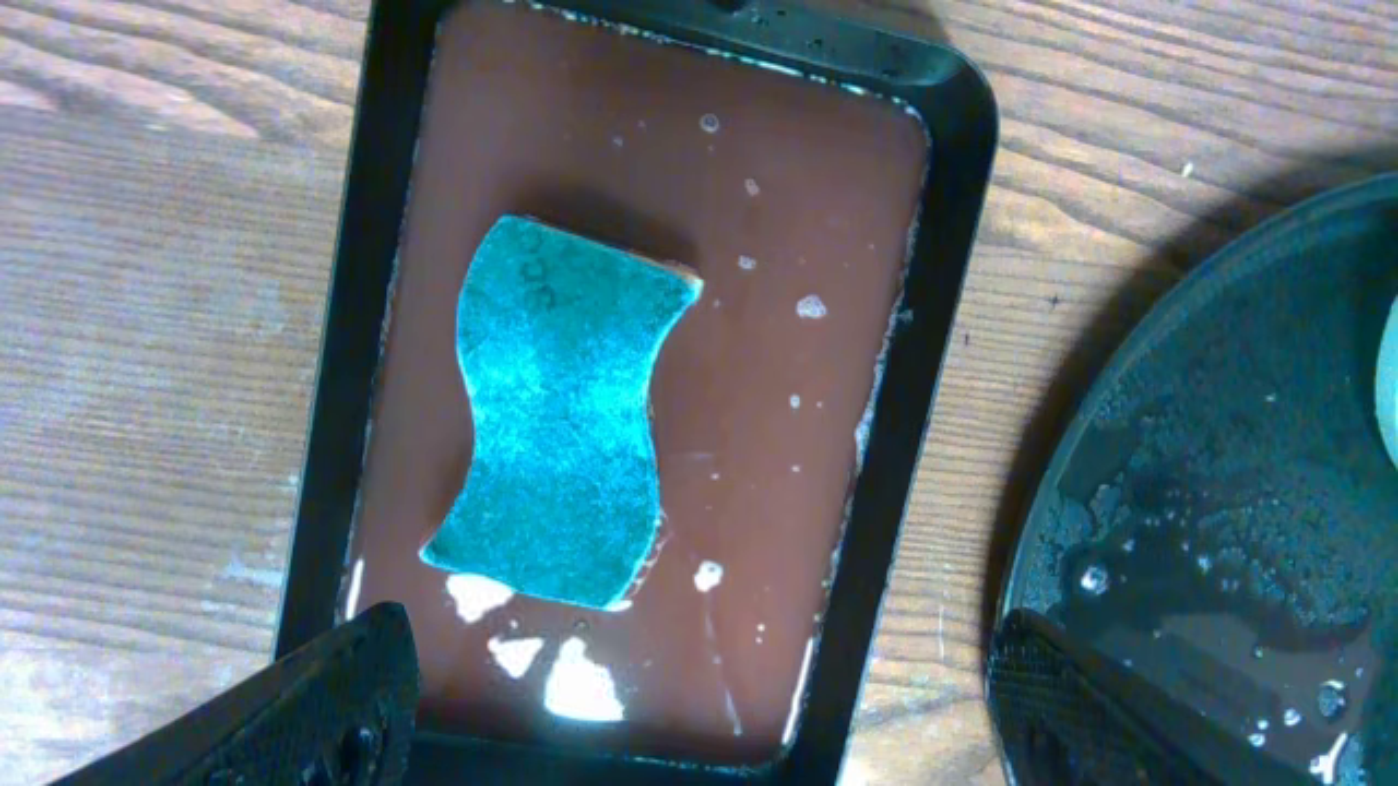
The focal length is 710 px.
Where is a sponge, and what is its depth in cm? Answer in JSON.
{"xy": [571, 308], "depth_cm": 21.5}
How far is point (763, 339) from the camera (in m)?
0.254
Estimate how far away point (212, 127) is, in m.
0.229
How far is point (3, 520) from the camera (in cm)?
23.6
